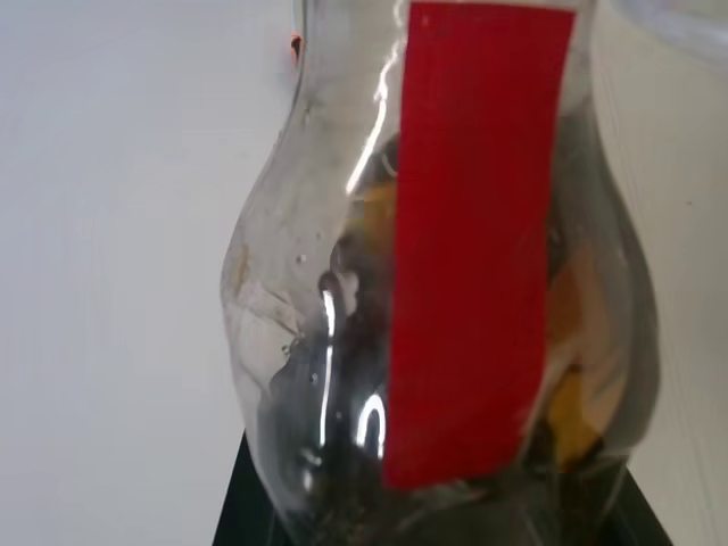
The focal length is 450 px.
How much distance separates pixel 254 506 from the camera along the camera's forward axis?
6.3 cm

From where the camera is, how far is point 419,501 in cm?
5.6

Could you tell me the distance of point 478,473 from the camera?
0.200 feet

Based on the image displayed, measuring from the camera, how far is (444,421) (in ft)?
0.281

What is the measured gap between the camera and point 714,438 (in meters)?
0.204

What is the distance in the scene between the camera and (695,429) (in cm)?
21.0

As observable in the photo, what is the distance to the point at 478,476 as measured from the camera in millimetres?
60

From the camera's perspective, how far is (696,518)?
0.214m

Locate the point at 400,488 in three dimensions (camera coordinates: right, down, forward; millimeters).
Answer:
(5, 28, 59)

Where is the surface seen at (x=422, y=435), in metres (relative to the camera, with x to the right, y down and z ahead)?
(0.010, 0.027, 0.077)

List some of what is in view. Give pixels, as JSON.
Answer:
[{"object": "red label", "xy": [477, 250]}]
